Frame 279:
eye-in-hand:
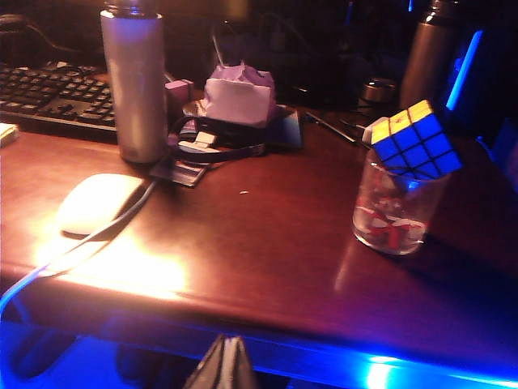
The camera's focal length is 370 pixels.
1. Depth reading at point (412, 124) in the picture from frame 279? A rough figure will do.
13 inches.
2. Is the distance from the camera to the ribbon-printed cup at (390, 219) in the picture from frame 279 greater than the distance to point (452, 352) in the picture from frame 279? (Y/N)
Y.
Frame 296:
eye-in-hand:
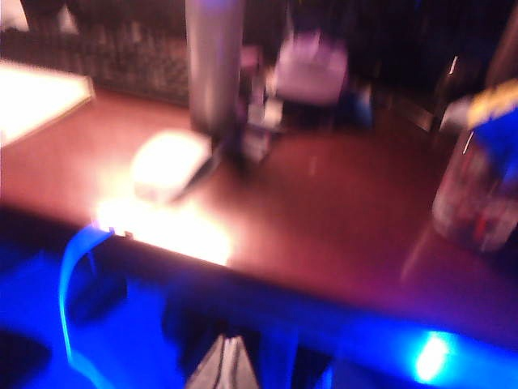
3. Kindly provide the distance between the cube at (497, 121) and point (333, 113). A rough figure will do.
11 inches.
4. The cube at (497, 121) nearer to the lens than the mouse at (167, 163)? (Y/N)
Y.
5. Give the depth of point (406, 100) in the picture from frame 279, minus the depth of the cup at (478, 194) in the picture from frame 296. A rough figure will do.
15 inches.
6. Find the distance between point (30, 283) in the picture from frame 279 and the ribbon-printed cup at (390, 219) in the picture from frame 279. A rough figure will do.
13 inches.
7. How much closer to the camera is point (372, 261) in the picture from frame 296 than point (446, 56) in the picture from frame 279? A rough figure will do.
13 inches.
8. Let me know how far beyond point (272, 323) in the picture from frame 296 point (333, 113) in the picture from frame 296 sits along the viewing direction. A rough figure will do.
10 inches.
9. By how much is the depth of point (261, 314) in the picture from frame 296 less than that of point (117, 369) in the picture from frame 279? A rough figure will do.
29 inches.
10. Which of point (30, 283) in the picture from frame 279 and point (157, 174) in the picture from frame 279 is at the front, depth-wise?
Point (30, 283) in the picture from frame 279.
